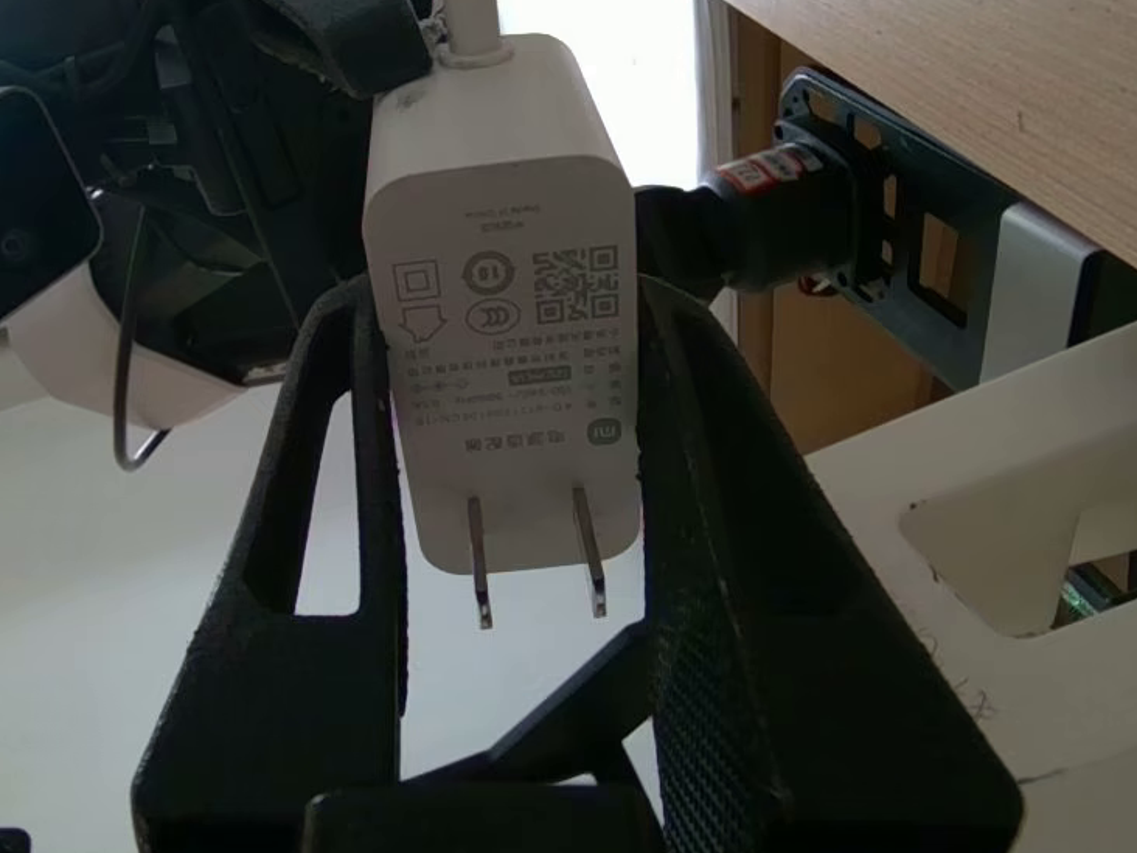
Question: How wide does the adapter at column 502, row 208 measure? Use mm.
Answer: 30 mm.

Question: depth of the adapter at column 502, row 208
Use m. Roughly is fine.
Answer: 0.11 m.

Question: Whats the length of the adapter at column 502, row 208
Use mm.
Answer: 67 mm.

